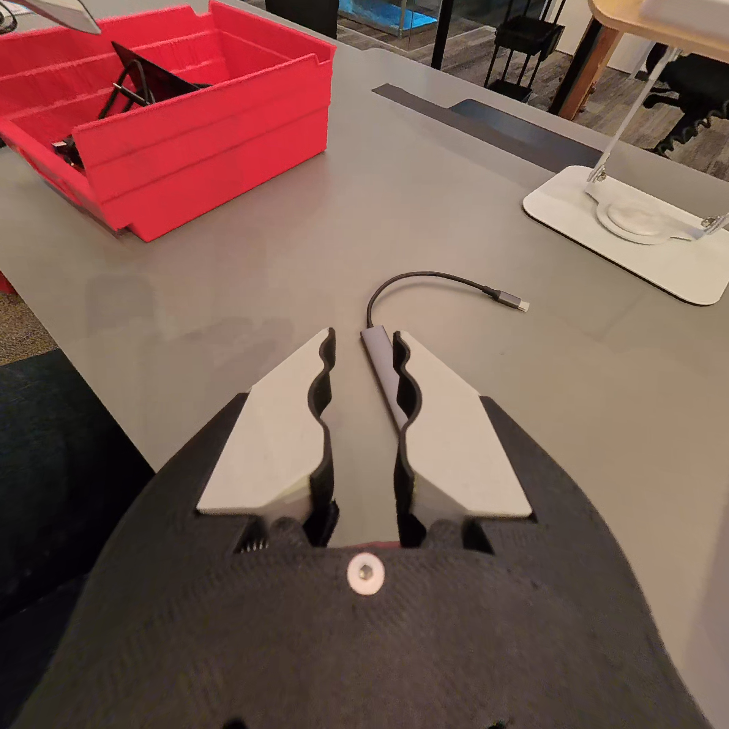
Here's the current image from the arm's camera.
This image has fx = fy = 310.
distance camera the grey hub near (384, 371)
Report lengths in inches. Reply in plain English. Along the camera's viewing axis, the grey hub near (384, 371) is 9.6 inches out.
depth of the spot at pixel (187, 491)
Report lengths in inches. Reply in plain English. In this image, the depth of the spot at pixel (187, 491) is roughly 2.6 inches.
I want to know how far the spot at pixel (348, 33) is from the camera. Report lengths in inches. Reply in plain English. The spot at pixel (348, 33) has a depth from the camera of 108.9 inches.
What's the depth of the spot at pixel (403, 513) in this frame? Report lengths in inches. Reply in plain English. The estimated depth of the spot at pixel (403, 513) from the camera is 7.7 inches.
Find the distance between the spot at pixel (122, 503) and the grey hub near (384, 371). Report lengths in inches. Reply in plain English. The spot at pixel (122, 503) and the grey hub near (384, 371) sit about 10.2 inches from each other.
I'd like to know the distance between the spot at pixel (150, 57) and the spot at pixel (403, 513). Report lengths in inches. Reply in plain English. The Euclidean distance from the spot at pixel (150, 57) to the spot at pixel (403, 513) measures 22.5 inches.
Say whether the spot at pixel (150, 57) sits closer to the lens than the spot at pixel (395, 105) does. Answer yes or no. yes
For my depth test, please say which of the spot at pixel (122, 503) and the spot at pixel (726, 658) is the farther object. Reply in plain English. Checking the spot at pixel (122, 503) against the spot at pixel (726, 658), the farther from the camera turns out to be the spot at pixel (122, 503).
